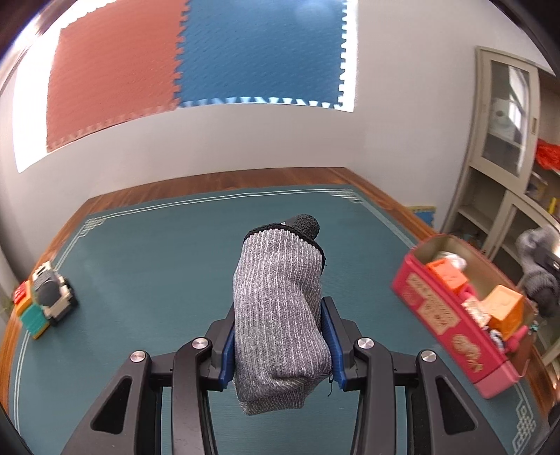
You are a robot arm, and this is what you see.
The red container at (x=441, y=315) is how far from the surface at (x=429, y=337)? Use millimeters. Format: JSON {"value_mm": 33}
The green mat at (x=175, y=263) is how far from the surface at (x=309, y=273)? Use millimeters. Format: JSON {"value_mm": 269}
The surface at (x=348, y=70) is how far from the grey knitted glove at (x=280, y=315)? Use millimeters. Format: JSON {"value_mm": 830}
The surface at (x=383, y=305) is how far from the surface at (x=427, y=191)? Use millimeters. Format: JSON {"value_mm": 1058}
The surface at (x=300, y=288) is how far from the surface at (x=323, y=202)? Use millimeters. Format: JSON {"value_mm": 421}
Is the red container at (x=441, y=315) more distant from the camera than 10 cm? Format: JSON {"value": true}
